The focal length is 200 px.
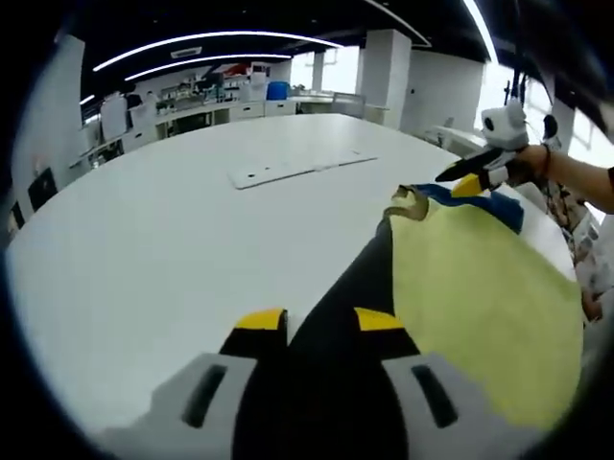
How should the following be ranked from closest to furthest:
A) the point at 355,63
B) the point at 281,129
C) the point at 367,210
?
the point at 367,210 < the point at 281,129 < the point at 355,63

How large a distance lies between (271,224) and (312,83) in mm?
6325

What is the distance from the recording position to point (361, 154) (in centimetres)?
42.0

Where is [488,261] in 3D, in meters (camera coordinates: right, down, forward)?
(0.201, 0.040, 0.170)

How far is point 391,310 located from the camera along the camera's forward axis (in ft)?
0.42

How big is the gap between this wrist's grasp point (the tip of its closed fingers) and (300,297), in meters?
0.02

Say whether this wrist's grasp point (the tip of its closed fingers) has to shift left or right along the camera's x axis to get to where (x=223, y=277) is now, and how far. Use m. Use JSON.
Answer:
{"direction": "left", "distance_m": 0.074}

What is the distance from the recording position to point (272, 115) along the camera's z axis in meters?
2.01

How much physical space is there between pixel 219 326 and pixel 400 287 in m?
0.14

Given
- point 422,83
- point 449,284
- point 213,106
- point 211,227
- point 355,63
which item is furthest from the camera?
point 355,63

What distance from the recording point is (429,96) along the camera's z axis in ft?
10.84

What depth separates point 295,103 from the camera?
2099 millimetres

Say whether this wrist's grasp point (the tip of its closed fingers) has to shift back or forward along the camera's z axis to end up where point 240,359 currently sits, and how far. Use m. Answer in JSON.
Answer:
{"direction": "back", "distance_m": 0.061}

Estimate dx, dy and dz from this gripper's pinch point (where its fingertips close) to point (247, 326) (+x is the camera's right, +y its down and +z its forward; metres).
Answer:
(-0.033, 0.001, -0.033)

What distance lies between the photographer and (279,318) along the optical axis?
10.1 cm

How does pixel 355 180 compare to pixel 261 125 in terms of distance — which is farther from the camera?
pixel 261 125

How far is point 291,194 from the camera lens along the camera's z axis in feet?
0.86

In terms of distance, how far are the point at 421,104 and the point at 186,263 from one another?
16.649ft

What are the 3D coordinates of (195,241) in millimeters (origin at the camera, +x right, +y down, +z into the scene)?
(-122, 16, 178)

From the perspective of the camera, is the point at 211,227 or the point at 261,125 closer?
the point at 211,227

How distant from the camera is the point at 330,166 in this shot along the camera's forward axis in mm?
351

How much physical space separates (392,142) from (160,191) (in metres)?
0.62

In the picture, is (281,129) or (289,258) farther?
(281,129)

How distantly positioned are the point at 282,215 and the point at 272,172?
116 millimetres

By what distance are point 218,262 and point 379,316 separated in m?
0.14

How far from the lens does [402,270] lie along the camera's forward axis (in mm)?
158

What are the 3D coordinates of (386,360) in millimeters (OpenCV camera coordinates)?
(27, 53, 64)
